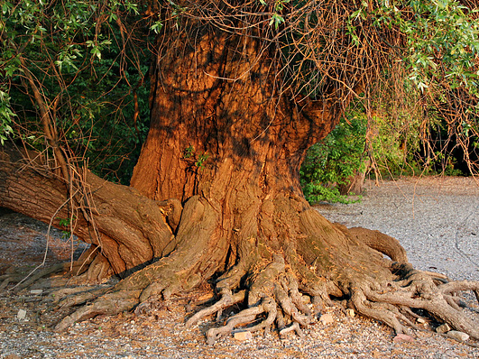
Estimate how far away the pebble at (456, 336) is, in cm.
444.5
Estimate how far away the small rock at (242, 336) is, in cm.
423.8
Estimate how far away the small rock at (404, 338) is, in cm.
438.7
